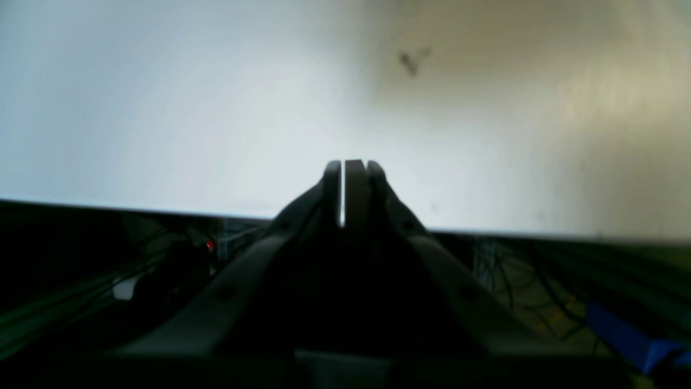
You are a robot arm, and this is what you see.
point (201, 36) camera depth: 7.1 inches
point (117, 38) depth: 7.4 inches
sensor-to-point (621, 183) distance: 6.3 inches
